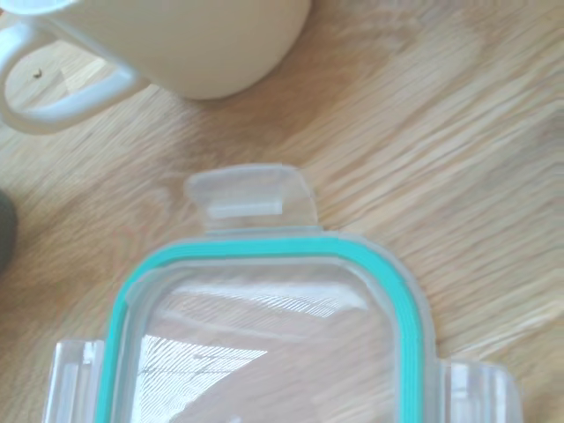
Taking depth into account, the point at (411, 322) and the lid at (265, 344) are 2 in apart.
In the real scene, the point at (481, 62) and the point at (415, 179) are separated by 2 in, point to point.
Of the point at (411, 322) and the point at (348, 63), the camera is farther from the point at (348, 63).
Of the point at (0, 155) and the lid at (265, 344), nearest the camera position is the lid at (265, 344).
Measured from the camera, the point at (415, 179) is 7 in away.
